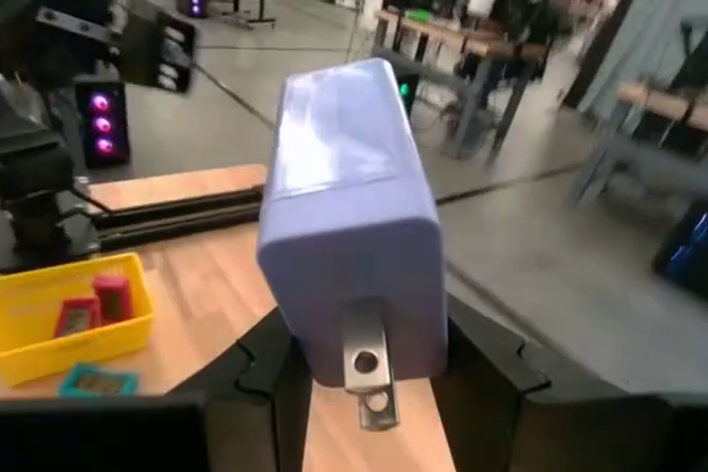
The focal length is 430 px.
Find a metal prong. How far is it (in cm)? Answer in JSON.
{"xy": [369, 383], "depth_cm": 7.1}
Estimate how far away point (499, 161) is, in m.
3.527
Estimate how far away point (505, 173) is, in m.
3.341
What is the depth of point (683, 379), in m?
1.779
